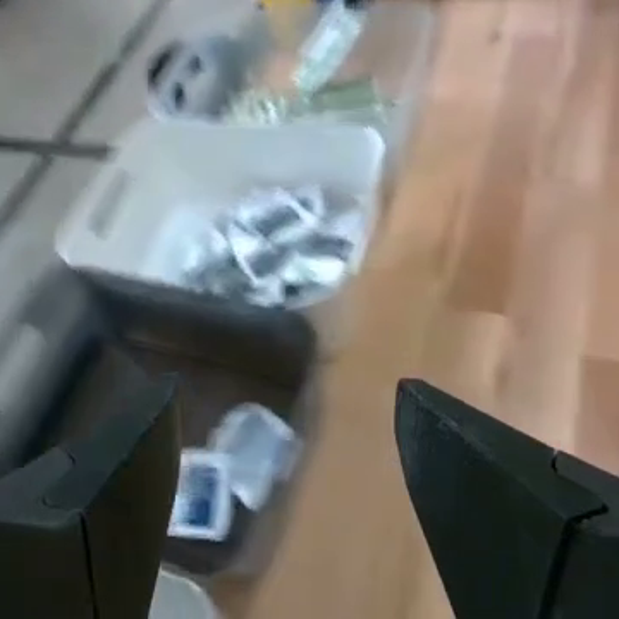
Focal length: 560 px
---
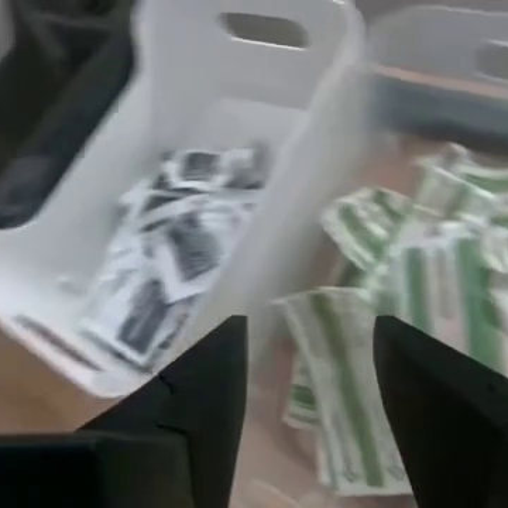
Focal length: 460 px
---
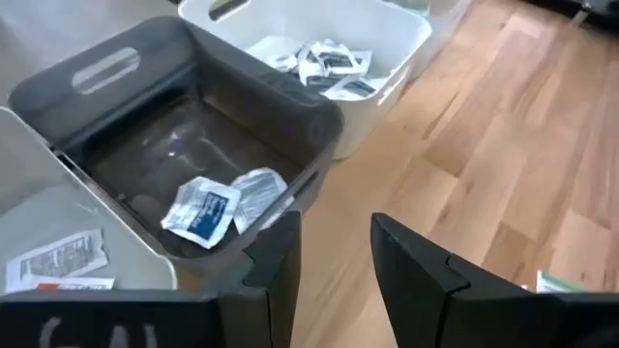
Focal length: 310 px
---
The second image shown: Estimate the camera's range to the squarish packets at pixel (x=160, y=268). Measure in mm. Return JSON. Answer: {"estimate_mm": 231}
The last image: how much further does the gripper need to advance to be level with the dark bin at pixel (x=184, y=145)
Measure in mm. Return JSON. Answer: {"estimate_mm": 185}
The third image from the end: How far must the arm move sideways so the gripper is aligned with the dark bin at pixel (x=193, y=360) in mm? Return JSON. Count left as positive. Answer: {"left_mm": 49}
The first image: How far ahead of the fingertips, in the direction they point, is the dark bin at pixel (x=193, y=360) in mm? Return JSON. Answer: {"estimate_mm": 260}
